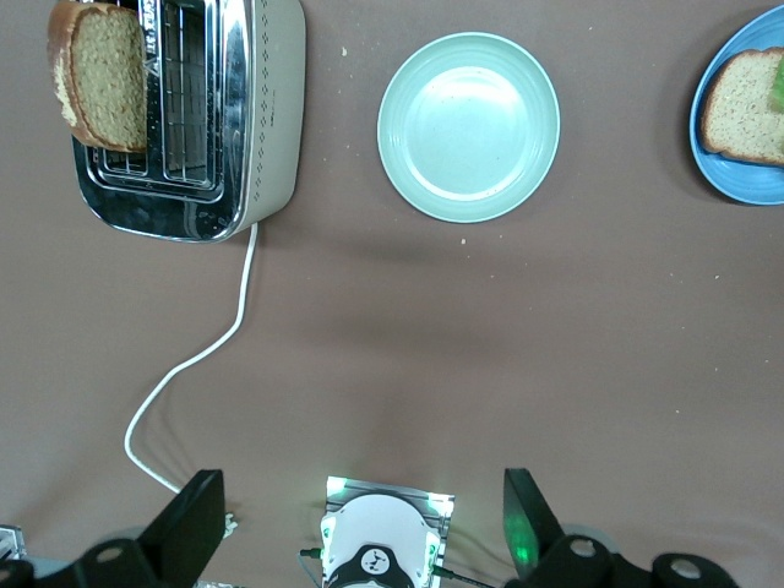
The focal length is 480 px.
(1) At what distance from the camera does the toaster appear?
Solution: 36.6 cm
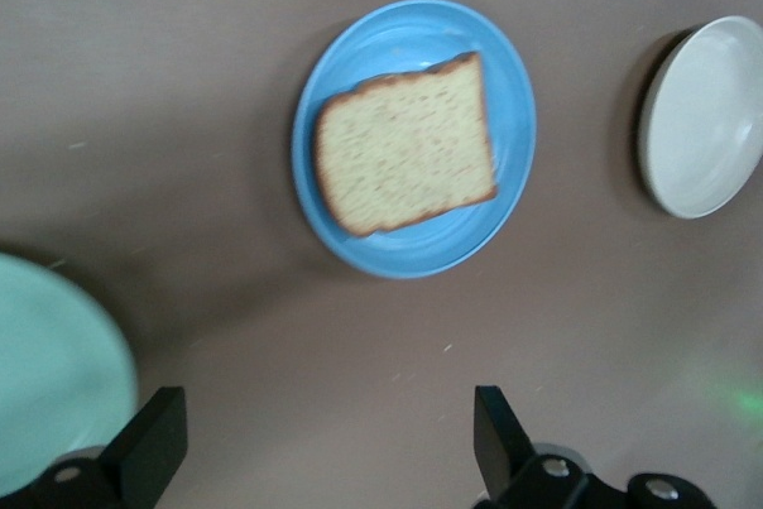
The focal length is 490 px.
(2) At what distance from the camera does the blue plate at pixel (x=413, y=34) appear?
Solution: 35.0 cm
